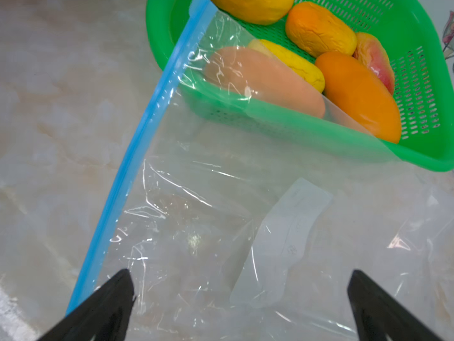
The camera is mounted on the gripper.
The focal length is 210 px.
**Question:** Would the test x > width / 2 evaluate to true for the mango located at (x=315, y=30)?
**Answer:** Yes

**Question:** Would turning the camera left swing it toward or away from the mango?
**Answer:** Away from

